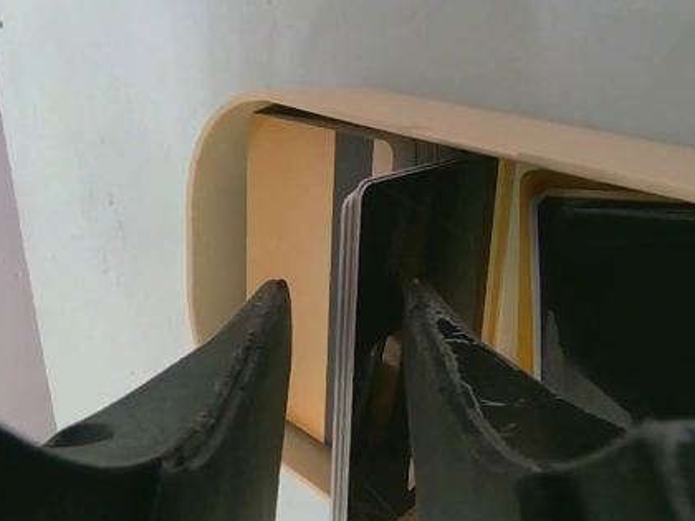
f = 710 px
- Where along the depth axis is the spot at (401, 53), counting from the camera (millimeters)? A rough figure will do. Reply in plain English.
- Its depth is about 195 mm.
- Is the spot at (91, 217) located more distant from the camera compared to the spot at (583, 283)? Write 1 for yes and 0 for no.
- 1
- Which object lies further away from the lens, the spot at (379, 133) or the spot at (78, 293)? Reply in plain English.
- The spot at (78, 293) is more distant.
